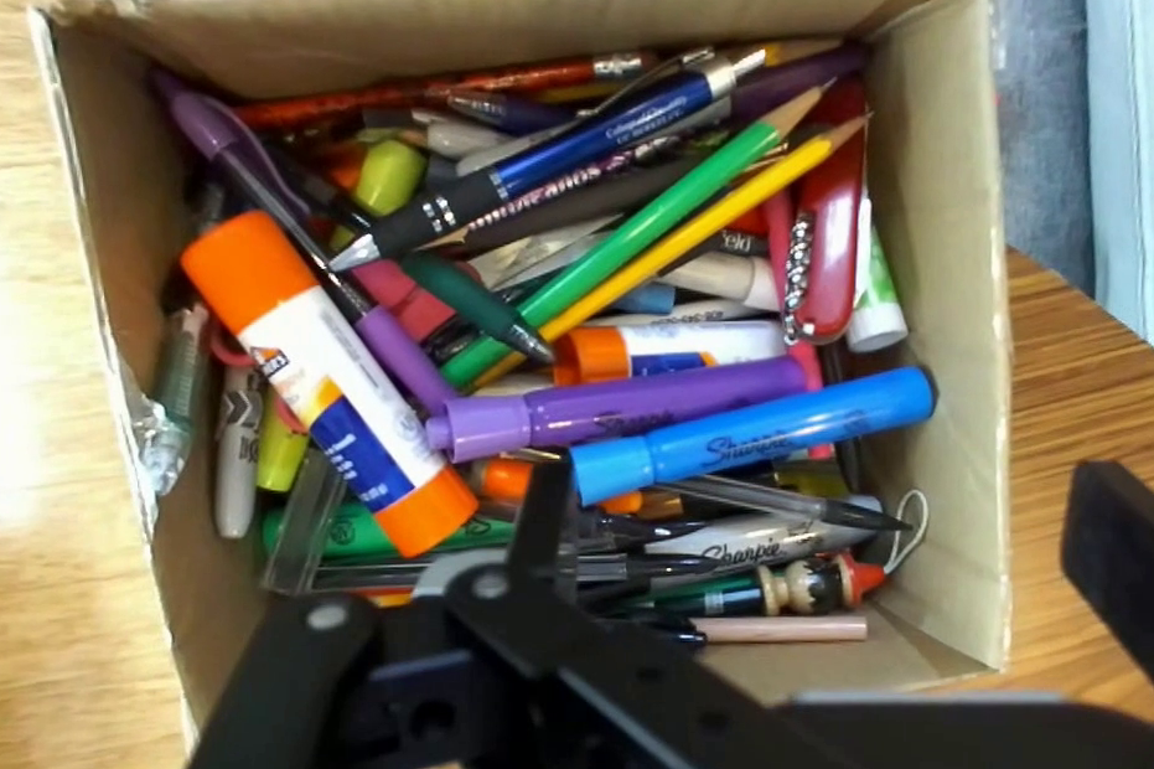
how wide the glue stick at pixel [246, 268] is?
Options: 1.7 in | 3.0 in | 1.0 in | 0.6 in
1.0 in
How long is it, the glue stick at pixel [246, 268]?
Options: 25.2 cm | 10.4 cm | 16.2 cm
10.4 cm
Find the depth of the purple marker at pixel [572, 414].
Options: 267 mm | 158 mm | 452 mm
267 mm
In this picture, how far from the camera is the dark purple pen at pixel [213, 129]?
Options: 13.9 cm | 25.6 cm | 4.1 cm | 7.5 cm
25.6 cm
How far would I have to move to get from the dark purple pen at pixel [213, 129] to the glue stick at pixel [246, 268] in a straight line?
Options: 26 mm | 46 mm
46 mm
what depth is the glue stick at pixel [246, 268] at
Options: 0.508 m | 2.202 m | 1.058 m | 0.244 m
0.244 m
